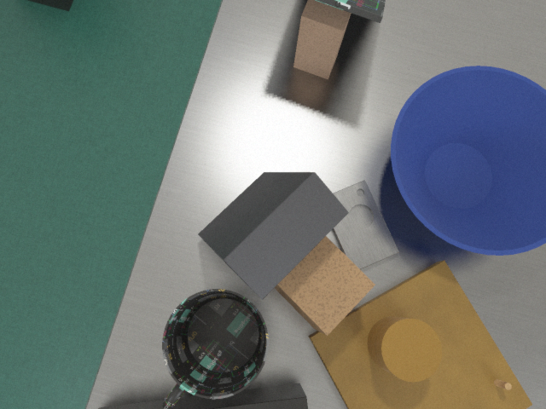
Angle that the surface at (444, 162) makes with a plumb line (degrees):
90
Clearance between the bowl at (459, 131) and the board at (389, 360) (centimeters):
3.4
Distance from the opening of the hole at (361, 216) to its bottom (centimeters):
0.5
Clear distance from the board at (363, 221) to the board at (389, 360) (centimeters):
2.9
